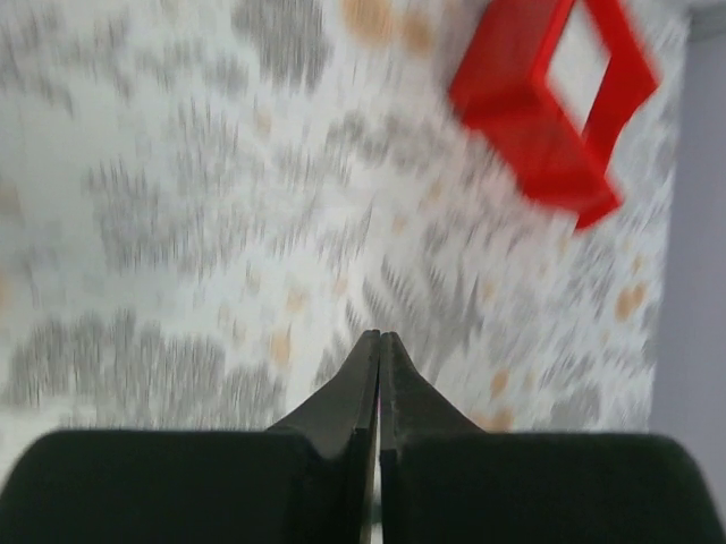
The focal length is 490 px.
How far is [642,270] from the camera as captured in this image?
0.56 meters

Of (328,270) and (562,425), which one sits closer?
(328,270)

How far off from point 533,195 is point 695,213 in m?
0.38

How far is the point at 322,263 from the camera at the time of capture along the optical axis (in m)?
0.28

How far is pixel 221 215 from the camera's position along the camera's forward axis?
0.25 meters

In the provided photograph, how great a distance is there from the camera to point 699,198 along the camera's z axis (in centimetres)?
61.8

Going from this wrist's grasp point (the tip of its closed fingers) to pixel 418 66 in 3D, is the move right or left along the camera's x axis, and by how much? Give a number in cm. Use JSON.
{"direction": "right", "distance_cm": 3.1}

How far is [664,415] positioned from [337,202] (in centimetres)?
60.5

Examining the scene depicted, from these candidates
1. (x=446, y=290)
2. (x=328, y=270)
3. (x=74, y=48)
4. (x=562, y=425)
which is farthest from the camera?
(x=562, y=425)

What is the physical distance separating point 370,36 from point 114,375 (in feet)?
0.76

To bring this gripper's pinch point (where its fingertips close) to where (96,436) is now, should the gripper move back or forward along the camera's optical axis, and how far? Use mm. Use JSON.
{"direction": "back", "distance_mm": 115}

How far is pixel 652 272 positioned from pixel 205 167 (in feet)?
1.83

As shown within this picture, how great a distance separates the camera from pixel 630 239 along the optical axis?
0.54 m

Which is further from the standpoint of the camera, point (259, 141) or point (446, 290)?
point (446, 290)

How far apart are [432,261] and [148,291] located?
0.19 m

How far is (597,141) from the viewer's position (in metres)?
0.43

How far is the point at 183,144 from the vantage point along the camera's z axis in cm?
23.2

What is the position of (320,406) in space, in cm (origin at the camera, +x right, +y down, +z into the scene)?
(-0.7, 2.4, 8.6)

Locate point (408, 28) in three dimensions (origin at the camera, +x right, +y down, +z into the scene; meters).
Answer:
(0.030, -0.155, 0.310)

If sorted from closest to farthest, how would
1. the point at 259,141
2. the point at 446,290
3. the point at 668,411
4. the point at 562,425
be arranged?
the point at 259,141
the point at 446,290
the point at 562,425
the point at 668,411

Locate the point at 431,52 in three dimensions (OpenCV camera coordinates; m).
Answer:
(0.046, -0.147, 0.324)

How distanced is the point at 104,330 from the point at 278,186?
108 millimetres

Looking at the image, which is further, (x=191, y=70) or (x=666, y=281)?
(x=666, y=281)

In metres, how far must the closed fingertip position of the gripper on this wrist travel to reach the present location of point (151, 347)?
0.13

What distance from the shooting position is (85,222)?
0.689ft

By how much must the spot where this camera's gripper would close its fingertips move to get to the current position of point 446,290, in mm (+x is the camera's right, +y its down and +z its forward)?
(55, -7, 203)

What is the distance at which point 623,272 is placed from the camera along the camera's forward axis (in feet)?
1.75
